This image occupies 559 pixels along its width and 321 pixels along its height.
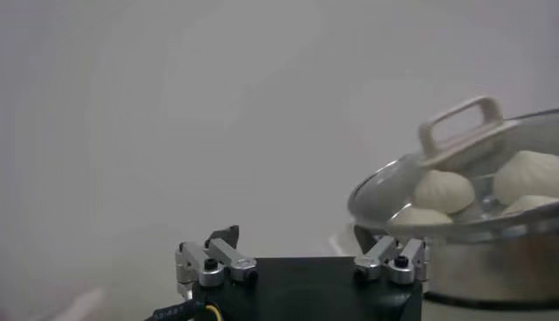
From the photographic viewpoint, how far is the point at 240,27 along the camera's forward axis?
1.911ft

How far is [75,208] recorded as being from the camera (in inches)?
23.10

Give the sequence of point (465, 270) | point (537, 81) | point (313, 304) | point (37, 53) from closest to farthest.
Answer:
point (313, 304)
point (465, 270)
point (37, 53)
point (537, 81)

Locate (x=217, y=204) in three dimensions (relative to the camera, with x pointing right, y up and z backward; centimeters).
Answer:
(-13.3, -8.4, -61.4)

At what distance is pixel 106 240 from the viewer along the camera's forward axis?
597 mm

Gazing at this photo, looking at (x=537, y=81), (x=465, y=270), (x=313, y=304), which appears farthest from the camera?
(x=537, y=81)

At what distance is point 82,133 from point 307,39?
495 millimetres

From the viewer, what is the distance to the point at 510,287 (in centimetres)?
20.1

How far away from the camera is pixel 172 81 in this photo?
0.583 m

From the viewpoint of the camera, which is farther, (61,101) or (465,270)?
(61,101)

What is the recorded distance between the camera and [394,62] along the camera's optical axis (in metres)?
0.607

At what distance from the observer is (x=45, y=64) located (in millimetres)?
562

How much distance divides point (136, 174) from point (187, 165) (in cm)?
10.5

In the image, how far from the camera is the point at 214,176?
0.610 m

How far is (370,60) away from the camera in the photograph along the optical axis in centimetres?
60.4

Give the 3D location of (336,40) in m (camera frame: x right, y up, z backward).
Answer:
(0.118, 0.259, -0.596)

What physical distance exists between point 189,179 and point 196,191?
2.9 cm

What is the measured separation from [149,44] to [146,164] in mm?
243

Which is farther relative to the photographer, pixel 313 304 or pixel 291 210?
pixel 291 210

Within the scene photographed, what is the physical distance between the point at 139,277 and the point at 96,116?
0.346 metres

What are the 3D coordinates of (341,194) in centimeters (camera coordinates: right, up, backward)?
(13.7, -6.5, -63.5)

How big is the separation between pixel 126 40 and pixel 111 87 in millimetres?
98
